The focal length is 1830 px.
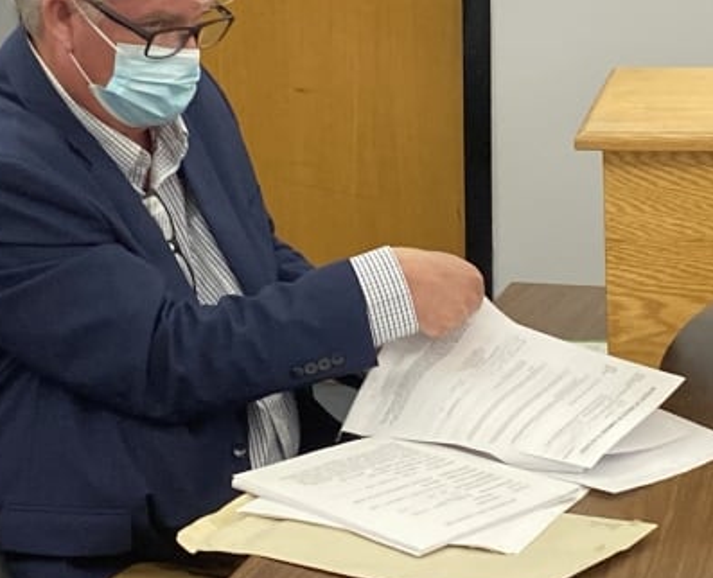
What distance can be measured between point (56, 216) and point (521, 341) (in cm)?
43

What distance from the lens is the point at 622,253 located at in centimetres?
159

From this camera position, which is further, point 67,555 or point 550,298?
point 550,298

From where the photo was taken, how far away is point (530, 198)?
11.4 feet

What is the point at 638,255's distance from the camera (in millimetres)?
1588

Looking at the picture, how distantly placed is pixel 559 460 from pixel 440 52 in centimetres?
215

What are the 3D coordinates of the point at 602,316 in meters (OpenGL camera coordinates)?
(0.25, -0.03, -1.88)

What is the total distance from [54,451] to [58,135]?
0.95 ft

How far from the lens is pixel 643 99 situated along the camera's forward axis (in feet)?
5.55

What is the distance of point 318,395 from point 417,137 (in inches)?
68.2

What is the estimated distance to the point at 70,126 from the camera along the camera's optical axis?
5.53 ft

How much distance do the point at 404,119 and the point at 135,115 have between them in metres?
1.87

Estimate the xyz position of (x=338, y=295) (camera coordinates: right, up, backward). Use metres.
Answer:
(-0.02, -0.01, -1.61)

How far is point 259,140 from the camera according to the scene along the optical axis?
3686 millimetres

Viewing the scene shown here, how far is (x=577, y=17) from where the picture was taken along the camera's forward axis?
3.36m

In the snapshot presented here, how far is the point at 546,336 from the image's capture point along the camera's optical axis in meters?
1.65

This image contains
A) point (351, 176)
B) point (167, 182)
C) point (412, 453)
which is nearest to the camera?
point (412, 453)

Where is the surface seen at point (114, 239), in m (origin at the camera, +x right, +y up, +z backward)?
(-0.22, 0.04, -1.65)

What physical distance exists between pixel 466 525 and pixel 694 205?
399mm

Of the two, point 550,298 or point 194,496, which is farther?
point 550,298

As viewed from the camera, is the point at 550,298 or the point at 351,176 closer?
the point at 550,298

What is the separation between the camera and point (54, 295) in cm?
158

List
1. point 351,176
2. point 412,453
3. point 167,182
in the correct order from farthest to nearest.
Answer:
1. point 351,176
2. point 167,182
3. point 412,453
